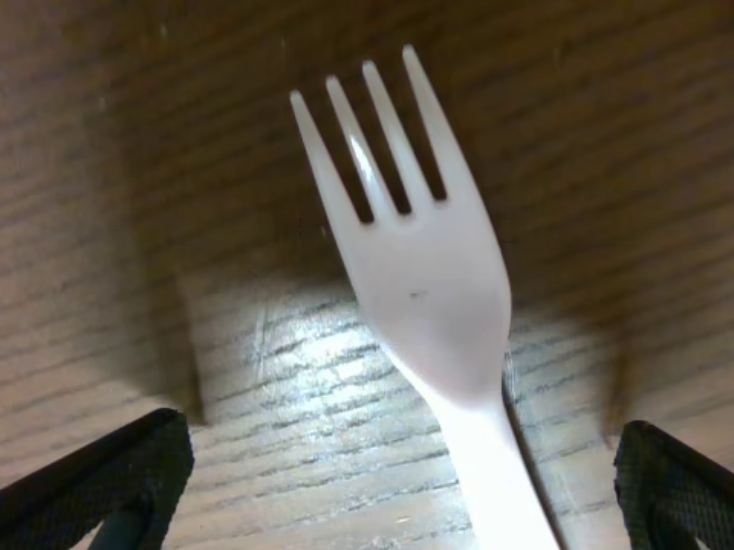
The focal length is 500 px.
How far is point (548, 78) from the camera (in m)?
0.076
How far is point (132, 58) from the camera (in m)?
0.076
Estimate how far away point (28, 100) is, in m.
0.079
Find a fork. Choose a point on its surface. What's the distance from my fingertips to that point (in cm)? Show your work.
Where the fingertips would meet: at (398, 455), depth ≈ 9.5 cm
Fork: at (422, 257), depth ≈ 8.7 cm
Ahead = object depth − fingertip depth = 8.7 − 9.5 = -0.8 cm
Right of the fingertips ≈ 0.4 cm
Down from the fingertips ≈ -3.8 cm
Total distance = √(ahead² + right² + down²) = √((-0.8)² + 0.4² + (-3.8)²) = 3.9 cm
